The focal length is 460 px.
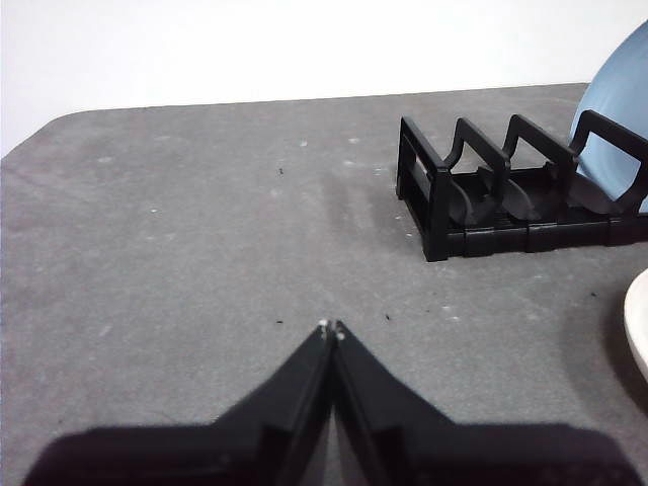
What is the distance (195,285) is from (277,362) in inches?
4.09

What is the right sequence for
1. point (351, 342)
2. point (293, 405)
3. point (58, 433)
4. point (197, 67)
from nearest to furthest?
1. point (293, 405)
2. point (351, 342)
3. point (58, 433)
4. point (197, 67)

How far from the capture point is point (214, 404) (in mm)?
255

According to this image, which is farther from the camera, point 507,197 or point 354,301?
point 507,197

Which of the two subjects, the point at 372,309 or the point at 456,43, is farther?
the point at 456,43

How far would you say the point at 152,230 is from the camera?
0.411m

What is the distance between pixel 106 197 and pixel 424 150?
12.55 inches

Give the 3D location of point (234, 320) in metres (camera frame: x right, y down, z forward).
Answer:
(-0.066, 0.052, 0.310)

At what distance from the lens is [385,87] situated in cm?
75.7

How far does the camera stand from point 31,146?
594mm

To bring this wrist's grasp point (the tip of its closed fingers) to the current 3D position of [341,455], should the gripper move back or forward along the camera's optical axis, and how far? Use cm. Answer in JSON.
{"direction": "back", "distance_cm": 2.5}

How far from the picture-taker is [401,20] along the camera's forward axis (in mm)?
705

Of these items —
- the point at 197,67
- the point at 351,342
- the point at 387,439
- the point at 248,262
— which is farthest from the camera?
the point at 197,67

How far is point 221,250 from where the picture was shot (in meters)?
0.382

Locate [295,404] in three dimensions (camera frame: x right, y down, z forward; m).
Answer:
(-0.007, 0.030, 0.085)

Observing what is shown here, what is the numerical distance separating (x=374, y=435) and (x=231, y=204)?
39.7 centimetres

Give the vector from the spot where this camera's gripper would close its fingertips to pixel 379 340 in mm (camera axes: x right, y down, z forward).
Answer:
(30, 35, 160)

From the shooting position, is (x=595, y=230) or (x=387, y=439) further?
(x=595, y=230)

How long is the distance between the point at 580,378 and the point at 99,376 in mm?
280

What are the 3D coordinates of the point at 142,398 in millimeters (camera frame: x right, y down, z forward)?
(-106, 87, 260)

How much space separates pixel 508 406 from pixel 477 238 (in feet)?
0.474

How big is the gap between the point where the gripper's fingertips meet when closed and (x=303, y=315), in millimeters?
184

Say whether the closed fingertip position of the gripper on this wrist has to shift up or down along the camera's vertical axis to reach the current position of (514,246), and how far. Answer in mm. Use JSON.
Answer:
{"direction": "up", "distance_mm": 25}

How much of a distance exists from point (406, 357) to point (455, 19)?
61.6 centimetres

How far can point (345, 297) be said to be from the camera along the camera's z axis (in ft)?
1.078

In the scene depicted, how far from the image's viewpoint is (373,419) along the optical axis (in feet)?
0.261

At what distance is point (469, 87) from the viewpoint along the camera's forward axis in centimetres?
77.2
